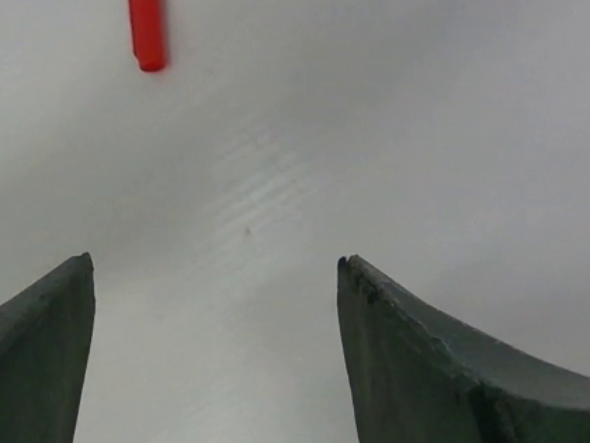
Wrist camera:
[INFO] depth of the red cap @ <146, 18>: 9.4 in.
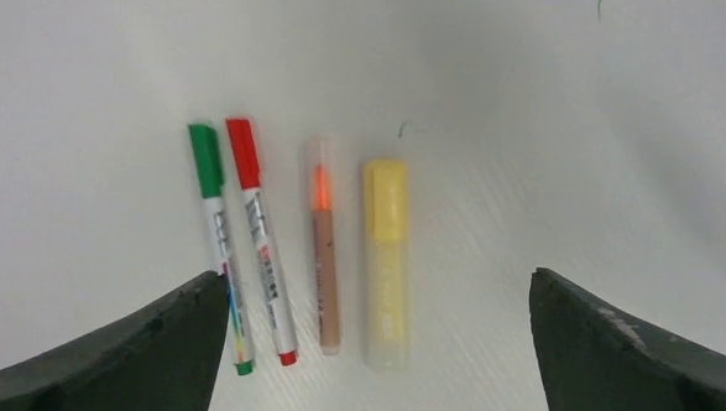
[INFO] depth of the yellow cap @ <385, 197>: 11.7 in.
